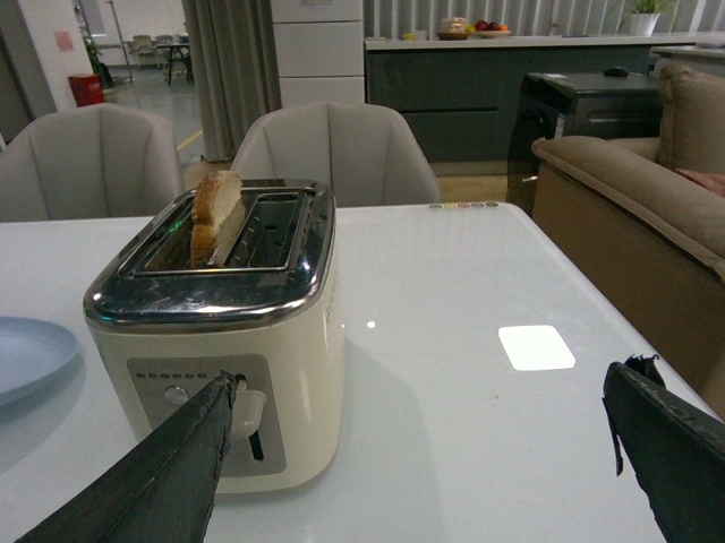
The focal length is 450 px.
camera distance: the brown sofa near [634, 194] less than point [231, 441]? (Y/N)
N
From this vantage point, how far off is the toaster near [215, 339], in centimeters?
25.8 centimeters
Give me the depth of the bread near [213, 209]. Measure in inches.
13.1 inches
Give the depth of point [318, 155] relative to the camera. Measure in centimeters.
106.6 centimeters
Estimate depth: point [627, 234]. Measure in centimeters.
124.9 centimeters
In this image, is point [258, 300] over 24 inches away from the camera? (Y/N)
N
